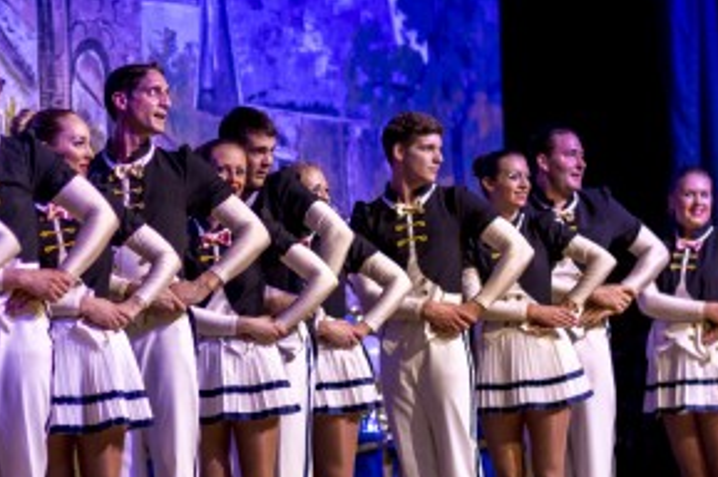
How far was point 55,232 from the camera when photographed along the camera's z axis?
646 cm

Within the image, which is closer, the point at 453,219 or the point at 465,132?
the point at 453,219

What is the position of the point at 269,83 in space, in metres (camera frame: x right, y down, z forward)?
(-0.39, -0.67, 9.88)

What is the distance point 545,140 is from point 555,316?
29.0 inches

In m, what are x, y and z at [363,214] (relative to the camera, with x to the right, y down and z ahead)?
(0.02, -0.08, 7.79)

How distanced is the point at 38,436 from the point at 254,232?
102 cm

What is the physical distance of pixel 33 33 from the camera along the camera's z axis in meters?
8.81

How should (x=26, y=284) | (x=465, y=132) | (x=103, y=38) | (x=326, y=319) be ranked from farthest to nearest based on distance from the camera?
(x=465, y=132) → (x=103, y=38) → (x=326, y=319) → (x=26, y=284)

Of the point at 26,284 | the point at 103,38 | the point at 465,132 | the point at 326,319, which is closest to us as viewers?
the point at 26,284

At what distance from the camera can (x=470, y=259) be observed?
800 cm

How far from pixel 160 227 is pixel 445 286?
133cm

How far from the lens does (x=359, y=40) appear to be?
10426 mm

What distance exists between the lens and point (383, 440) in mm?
9937

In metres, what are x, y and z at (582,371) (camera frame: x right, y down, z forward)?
(0.79, 0.47, 8.14)

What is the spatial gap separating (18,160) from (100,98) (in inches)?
112

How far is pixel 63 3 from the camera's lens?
894 centimetres

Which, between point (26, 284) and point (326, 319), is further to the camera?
point (326, 319)

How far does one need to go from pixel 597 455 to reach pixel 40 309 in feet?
9.22

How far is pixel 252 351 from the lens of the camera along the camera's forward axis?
6.94 meters

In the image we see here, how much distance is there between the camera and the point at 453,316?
759cm

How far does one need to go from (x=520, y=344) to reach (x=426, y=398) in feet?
1.63

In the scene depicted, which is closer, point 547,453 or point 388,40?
point 547,453

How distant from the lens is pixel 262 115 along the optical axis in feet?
24.9
